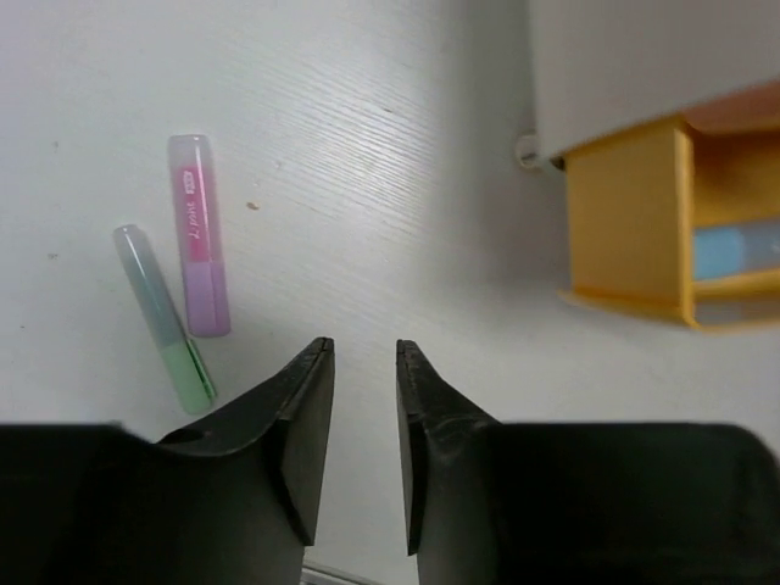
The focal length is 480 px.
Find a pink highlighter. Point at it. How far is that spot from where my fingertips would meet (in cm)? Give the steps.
Where the fingertips would meet: at (363, 351), depth ≈ 14.9 cm
Pink highlighter: at (190, 161), depth ≈ 27.2 cm
Forward = object depth - fingertip depth = 27.2 - 14.9 = 12.3 cm
Right of the fingertips ≈ -10.3 cm
Down from the fingertips ≈ -9.4 cm
Distance = sqrt(forward^2 + right^2 + down^2) = sqrt(12.3^2 + (-10.3)^2 + (-9.4)^2) = 18.6 cm
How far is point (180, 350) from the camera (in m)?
0.284
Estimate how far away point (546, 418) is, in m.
0.332
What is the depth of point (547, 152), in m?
0.206
